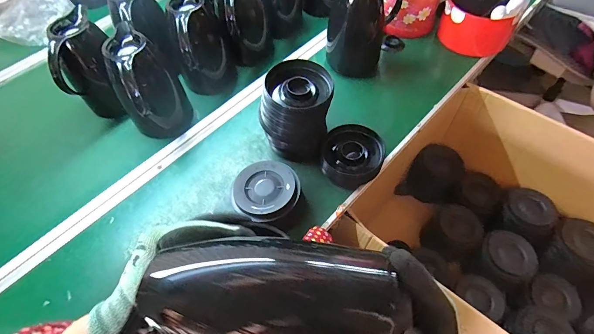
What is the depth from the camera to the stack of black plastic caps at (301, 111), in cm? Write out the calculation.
Edge pixels: (296, 59), (296, 162)
Physical span across the line of sight ≈ 20.1 cm
Apparent span = 162 - 59 = 103 px
Focal length ≈ 330 px
Depth = focal length · physical span / apparent span = 330 · 20.1 / 103 = 64.4 cm
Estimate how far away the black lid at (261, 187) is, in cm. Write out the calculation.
Edge pixels: (230, 191), (301, 191)
Physical span across the line of sight ≈ 12.3 cm
Apparent span = 301 - 230 = 71 px
Depth = focal length · physical span / apparent span = 330 · 12.3 / 71 = 57.2 cm
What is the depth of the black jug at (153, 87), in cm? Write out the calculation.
Edge pixels: (118, 24), (175, 137)
Physical span across the line of sight ≈ 26.0 cm
Apparent span = √((175 - 118)² + (137 - 24)²) = 127 px
Depth = focal length · physical span / apparent span = 330 · 26.0 / 127 = 67.6 cm
